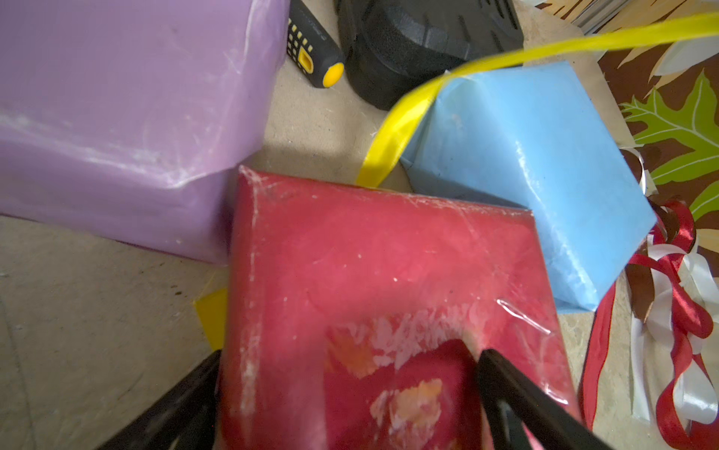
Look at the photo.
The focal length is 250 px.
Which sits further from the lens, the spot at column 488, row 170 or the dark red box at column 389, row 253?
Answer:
The spot at column 488, row 170.
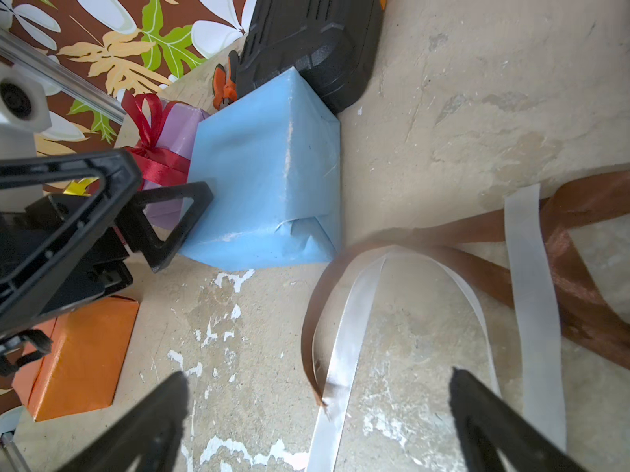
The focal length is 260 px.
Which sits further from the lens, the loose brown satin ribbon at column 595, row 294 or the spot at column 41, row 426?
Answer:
The spot at column 41, row 426.
